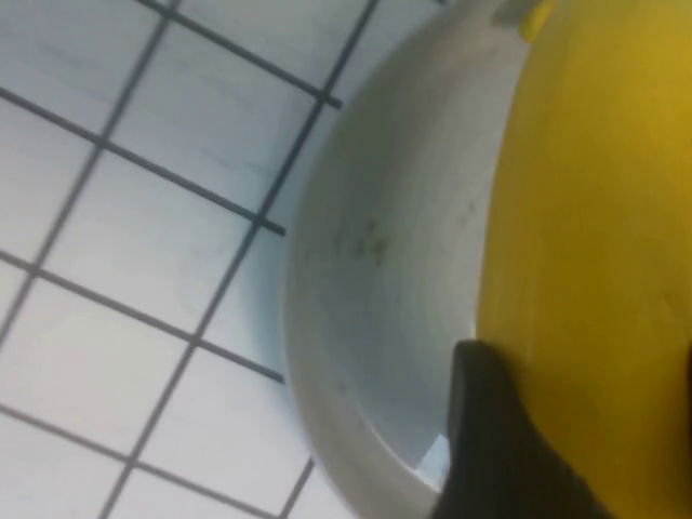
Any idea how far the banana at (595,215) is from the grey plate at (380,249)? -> Approximately 9.6 centimetres.
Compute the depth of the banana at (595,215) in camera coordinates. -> The banana at (595,215) sits about 10.6 centimetres away.
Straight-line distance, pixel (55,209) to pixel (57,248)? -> Looks like 1.1 centimetres.
